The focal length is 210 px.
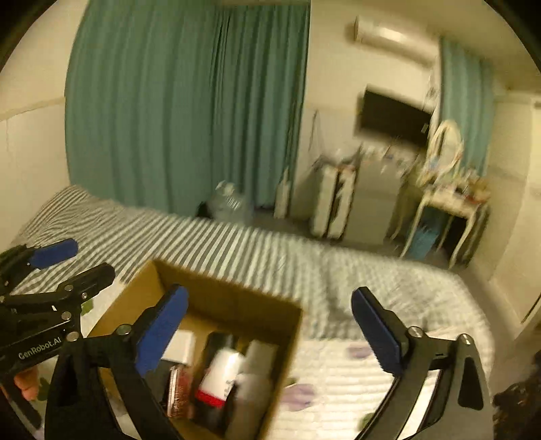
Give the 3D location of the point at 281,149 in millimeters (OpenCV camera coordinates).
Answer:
(115, -784, 2009)

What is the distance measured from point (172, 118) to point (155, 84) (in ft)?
1.14

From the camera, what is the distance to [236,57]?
1.61m

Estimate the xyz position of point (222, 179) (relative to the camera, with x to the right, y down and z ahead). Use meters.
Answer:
(-0.535, -0.540, 2.260)

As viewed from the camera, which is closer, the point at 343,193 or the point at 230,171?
the point at 343,193

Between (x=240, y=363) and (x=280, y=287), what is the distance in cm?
16.2

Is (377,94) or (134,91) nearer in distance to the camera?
(134,91)

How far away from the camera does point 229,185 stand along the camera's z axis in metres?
1.57

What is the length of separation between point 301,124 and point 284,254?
1761mm

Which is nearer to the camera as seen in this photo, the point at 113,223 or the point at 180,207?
the point at 113,223

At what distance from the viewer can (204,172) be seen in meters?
2.07

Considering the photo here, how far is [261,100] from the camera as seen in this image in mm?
1803

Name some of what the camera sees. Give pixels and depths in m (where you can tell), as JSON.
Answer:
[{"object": "red band", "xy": [211, 399]}, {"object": "white floral quilt", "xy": [365, 379], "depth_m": 0.218}, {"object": "pale bottle", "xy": [252, 382], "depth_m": 0.199}, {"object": "box", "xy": [284, 352]}]

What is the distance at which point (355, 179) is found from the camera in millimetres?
1567

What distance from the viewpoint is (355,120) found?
165.5 cm

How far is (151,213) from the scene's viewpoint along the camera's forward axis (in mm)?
538

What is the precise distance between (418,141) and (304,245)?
1924mm

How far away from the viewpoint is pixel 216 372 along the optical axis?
0.20m
